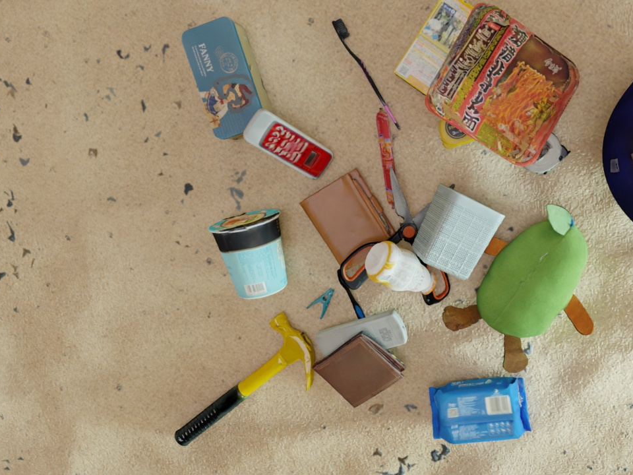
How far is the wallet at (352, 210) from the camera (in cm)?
94.6
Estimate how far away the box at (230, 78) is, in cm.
92.0
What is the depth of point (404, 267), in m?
0.863
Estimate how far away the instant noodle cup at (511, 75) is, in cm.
84.1
